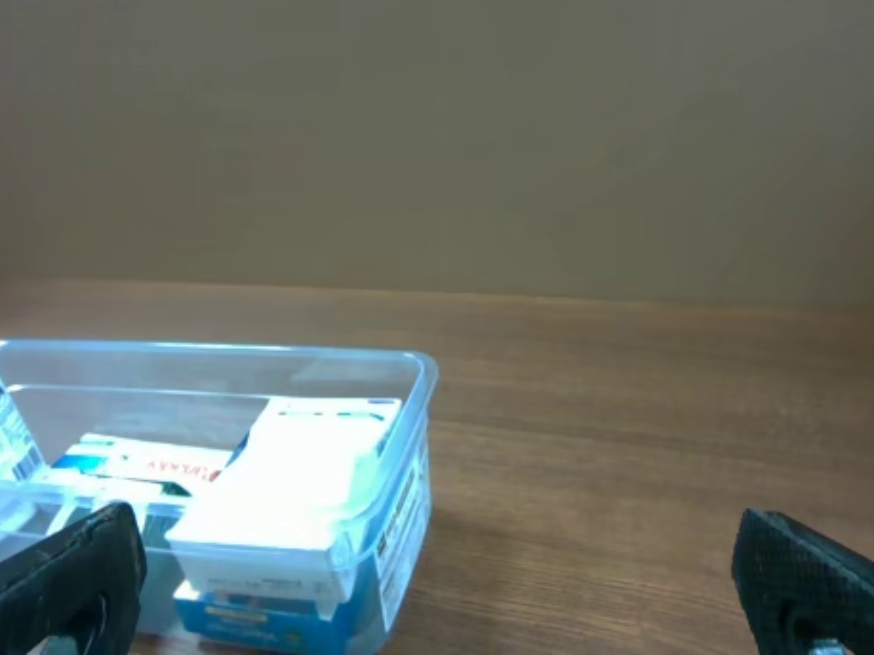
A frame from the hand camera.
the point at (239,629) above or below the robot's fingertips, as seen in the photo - Below.
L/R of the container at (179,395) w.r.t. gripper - Left.
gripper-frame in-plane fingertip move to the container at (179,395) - Left by 180 millimetres / down by 145 millimetres.
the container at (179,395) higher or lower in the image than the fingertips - Higher.
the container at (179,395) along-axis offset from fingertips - 267 millimetres.
